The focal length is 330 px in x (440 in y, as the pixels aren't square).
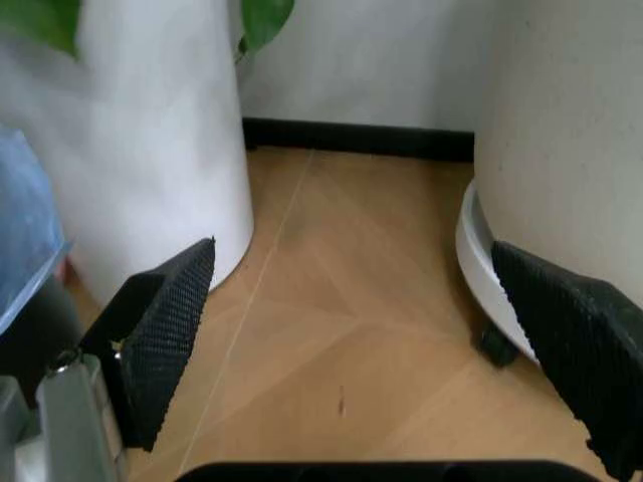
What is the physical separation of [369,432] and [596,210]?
1.061 ft

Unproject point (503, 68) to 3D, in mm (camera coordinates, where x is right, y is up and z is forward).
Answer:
(220, 154, 375)

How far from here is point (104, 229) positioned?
0.491m

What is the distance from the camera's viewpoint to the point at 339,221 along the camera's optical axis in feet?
2.352

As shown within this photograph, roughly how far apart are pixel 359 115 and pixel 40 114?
660 millimetres

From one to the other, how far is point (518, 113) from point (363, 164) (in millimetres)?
511

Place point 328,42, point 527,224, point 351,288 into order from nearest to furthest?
point 527,224
point 351,288
point 328,42

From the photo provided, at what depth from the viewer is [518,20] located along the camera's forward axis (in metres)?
0.342

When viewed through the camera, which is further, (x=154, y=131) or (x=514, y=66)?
(x=154, y=131)

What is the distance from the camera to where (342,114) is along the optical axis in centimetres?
86.8

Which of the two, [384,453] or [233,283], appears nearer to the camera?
[384,453]

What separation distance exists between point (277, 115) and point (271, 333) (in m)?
0.538

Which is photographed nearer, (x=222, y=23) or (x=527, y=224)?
(x=527, y=224)

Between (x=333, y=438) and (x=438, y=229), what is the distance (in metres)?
0.402

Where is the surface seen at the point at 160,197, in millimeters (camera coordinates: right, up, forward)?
(-237, 52, 484)

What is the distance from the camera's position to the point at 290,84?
2.851ft

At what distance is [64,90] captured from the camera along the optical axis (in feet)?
1.274

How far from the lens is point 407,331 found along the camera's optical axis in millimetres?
532

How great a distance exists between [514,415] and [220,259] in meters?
0.502

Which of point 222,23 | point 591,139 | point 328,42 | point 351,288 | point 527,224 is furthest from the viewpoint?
point 328,42

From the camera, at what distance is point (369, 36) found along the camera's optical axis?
0.762 m

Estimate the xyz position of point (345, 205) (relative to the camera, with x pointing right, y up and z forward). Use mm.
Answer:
(64, 66, 753)

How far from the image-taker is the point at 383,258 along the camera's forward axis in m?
0.637
